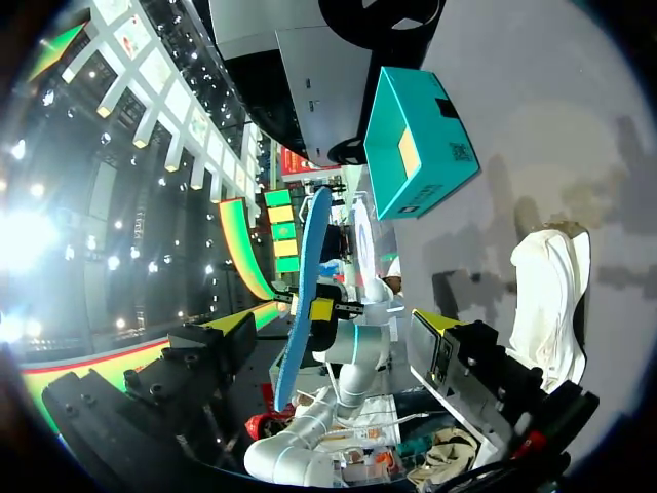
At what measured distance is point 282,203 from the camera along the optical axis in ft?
24.37

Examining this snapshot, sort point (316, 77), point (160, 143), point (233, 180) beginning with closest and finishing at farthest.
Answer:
point (316, 77), point (160, 143), point (233, 180)

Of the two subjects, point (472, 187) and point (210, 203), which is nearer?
point (472, 187)

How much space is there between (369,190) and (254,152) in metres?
5.42

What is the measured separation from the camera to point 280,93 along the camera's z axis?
190.4cm

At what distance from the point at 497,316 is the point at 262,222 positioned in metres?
7.79

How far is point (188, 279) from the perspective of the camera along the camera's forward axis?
17.736 feet

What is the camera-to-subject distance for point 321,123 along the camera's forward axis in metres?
2.59

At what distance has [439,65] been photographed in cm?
36.1

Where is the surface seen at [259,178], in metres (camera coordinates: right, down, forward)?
(-2.832, -2.227, 7.798)

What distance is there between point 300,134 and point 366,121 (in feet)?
3.08

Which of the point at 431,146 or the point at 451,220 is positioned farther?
the point at 451,220

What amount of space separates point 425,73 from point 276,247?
7.34 metres

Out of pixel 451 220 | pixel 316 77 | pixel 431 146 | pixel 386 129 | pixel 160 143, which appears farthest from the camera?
pixel 160 143

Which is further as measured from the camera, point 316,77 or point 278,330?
point 278,330

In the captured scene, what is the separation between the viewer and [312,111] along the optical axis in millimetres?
2288

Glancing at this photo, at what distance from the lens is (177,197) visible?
5136mm

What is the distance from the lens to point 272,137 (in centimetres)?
277.7

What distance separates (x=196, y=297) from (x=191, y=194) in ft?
10.51

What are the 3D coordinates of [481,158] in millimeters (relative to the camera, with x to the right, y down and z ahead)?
(288, -151, 332)

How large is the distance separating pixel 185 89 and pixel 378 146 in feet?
24.38

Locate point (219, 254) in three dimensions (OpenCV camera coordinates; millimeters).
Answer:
(-3951, 613, 6804)

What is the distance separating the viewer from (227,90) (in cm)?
629.9
